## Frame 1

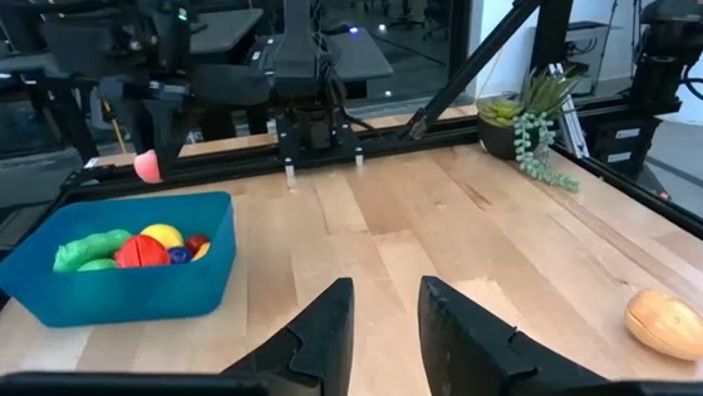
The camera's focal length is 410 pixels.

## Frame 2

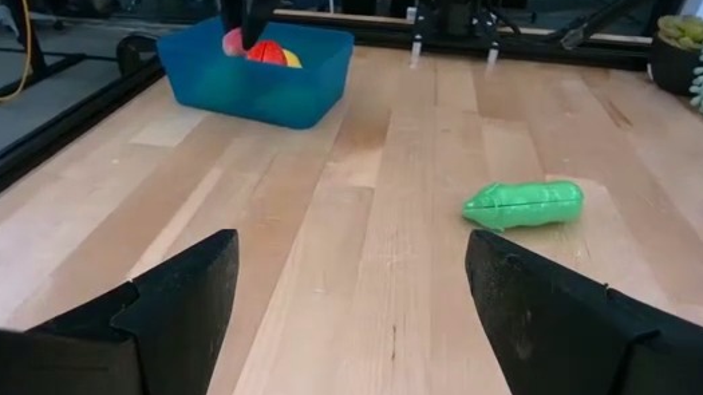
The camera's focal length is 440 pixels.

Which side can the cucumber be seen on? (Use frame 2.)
right
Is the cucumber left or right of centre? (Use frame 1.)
left
